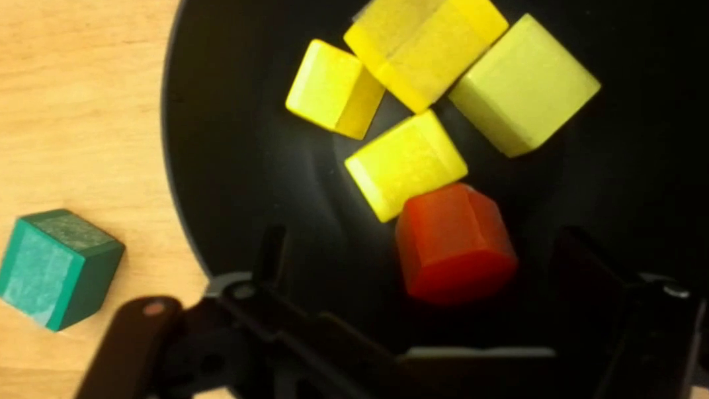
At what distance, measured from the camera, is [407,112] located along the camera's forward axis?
19.0 cm

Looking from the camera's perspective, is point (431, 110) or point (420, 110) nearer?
point (420, 110)

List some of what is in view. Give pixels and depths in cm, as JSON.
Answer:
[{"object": "red block", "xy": [456, 247], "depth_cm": 15.1}, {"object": "pale block", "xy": [529, 87], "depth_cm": 15.9}, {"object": "little yellow block", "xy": [327, 87], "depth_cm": 17.3}, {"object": "big yellow block", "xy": [425, 36], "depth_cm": 15.8}]

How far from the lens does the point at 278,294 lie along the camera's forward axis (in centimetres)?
12.0

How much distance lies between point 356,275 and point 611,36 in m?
0.121

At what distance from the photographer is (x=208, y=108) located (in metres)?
0.157

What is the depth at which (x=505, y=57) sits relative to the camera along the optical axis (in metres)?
0.158

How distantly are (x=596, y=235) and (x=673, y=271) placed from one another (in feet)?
0.096

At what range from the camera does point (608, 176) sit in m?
0.174

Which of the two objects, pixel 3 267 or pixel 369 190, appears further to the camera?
pixel 3 267

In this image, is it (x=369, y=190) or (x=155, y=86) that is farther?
(x=155, y=86)

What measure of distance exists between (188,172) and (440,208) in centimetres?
8.2

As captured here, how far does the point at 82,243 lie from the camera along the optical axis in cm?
21.1

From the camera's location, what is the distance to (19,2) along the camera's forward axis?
22.3 cm

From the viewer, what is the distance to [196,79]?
0.492 ft

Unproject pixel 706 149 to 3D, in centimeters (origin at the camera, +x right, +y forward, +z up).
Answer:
(10.6, 14.9, 1.5)

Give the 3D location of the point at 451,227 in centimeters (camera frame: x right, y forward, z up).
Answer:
(3.1, 15.6, -0.9)

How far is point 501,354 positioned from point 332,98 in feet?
0.355
